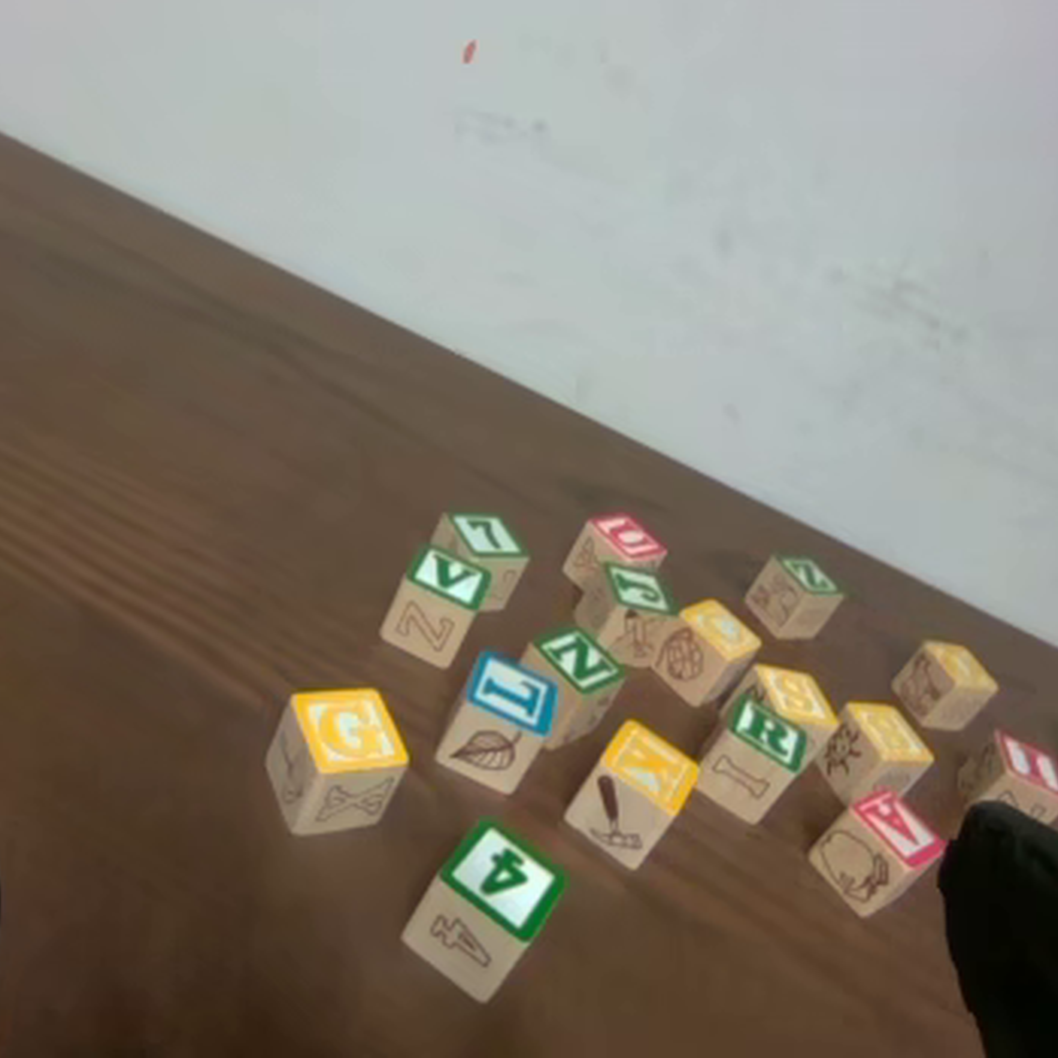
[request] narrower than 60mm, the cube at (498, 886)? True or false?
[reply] true
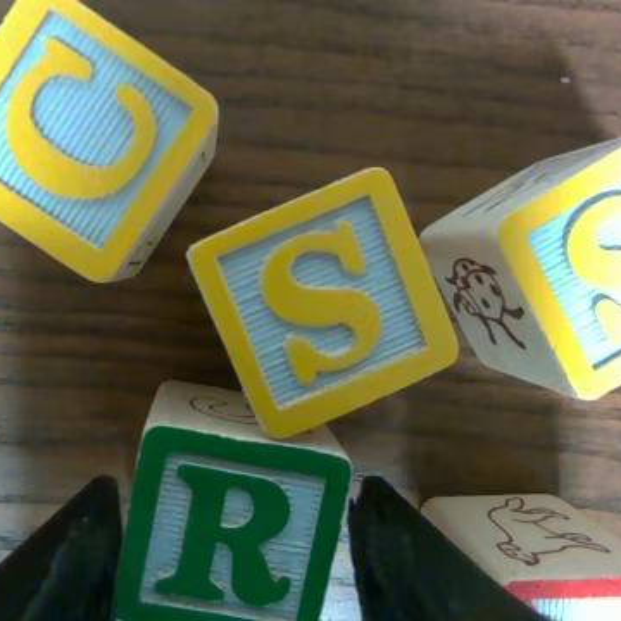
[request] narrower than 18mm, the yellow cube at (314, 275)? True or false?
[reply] false
